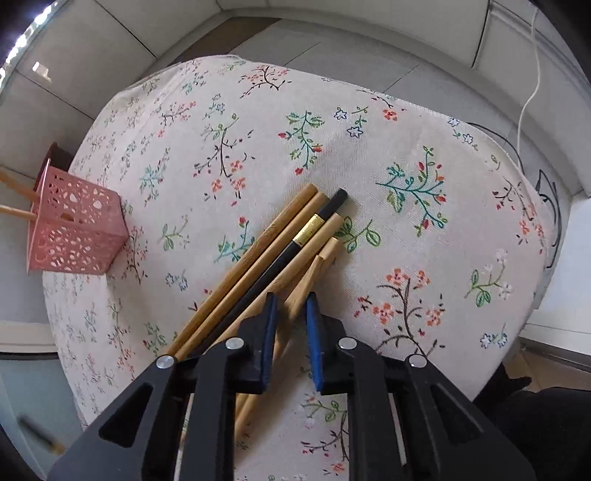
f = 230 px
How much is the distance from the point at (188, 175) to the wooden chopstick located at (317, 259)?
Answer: Straight line: 12.6 cm.
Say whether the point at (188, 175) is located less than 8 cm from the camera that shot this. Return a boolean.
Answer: false
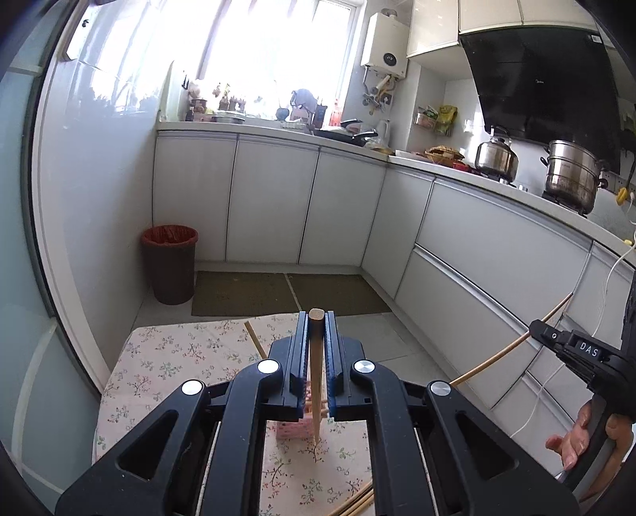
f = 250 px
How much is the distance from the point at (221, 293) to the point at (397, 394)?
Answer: Straight line: 116.4 cm.
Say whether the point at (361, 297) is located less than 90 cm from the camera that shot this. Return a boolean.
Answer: false
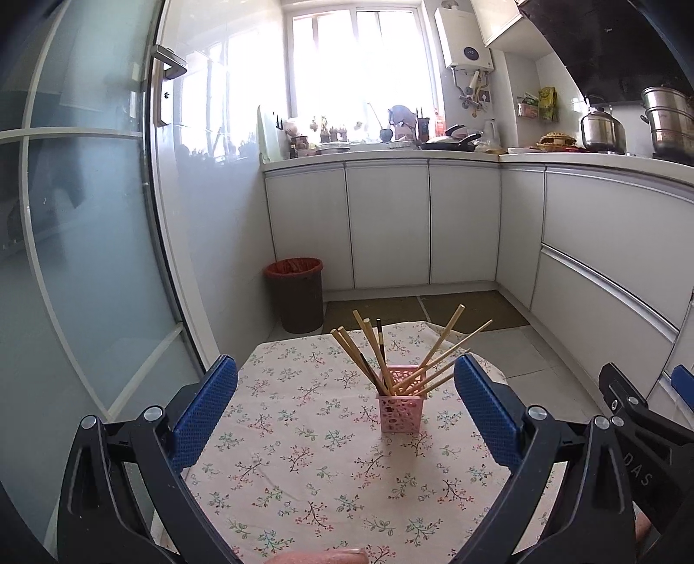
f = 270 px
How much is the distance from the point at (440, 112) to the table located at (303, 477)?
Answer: Straight line: 202.7 cm.
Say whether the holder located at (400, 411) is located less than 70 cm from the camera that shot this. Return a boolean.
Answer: true
